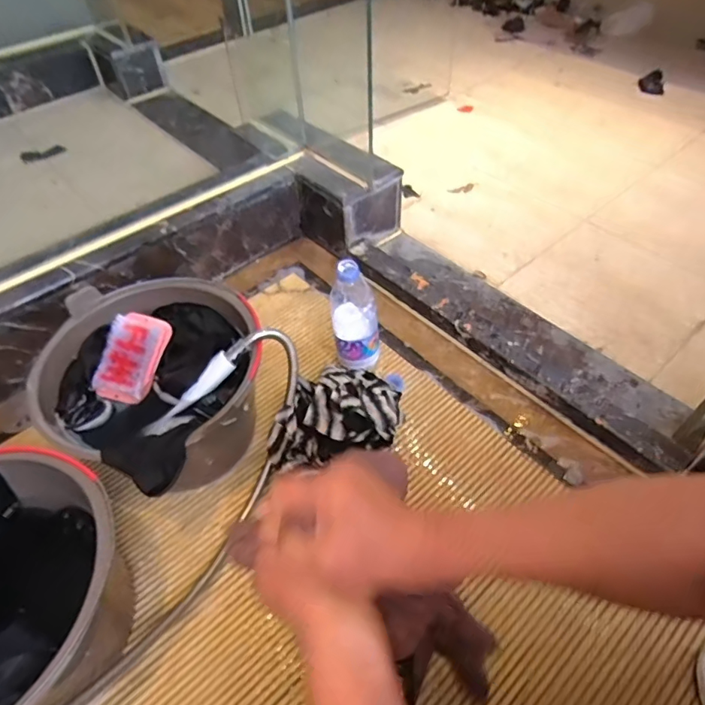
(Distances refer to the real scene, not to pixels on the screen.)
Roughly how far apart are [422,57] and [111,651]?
1596 millimetres

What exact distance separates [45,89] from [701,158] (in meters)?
1.759

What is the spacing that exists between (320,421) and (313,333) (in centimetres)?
24.4

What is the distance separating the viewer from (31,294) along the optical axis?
71.9 centimetres

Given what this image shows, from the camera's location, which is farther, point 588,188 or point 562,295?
point 588,188

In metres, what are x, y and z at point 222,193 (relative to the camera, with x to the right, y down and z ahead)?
(-0.233, -0.284, 0.872)

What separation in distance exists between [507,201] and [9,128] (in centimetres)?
128.3

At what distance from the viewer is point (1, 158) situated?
1.220 meters

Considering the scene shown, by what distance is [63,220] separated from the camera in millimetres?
1095

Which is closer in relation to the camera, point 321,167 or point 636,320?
point 636,320

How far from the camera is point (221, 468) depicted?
67.3 centimetres

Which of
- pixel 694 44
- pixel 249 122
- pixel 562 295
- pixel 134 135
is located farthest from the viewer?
pixel 694 44

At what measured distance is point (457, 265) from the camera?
944 mm

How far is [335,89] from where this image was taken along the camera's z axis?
1481mm

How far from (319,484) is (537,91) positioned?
4.659 feet

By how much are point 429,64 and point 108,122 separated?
3.095ft

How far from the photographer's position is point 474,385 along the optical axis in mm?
773

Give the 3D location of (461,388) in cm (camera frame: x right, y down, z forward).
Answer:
(17.2, 5.8, 77.1)

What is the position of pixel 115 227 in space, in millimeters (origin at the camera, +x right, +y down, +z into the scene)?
(-392, -207, 807)

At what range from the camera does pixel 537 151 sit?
117.6 centimetres

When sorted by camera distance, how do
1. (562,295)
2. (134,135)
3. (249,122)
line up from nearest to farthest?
(562,295), (249,122), (134,135)

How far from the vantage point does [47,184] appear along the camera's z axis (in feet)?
3.871

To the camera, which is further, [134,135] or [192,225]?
[134,135]
